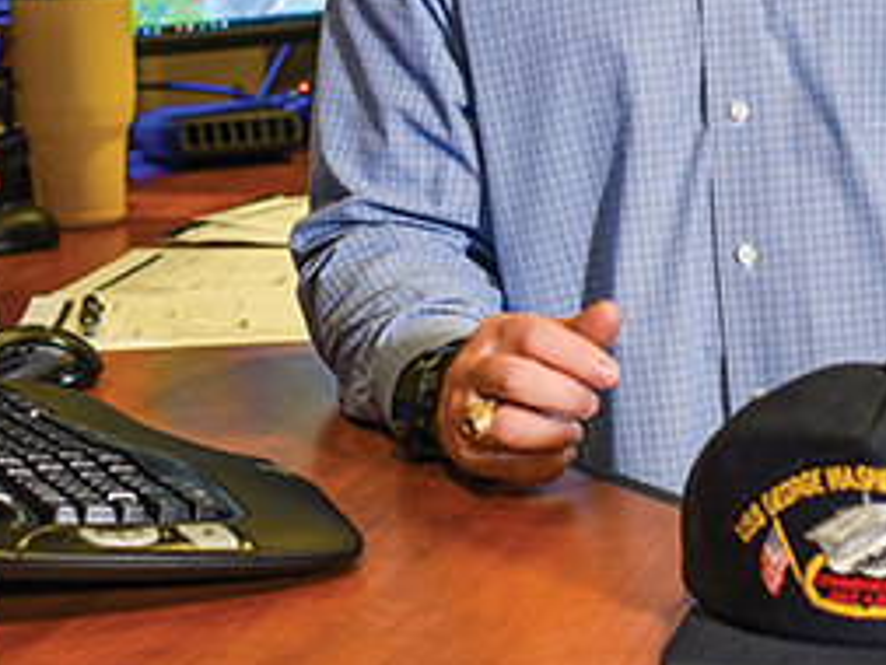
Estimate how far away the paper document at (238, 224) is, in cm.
205.3
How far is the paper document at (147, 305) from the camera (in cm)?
172.4
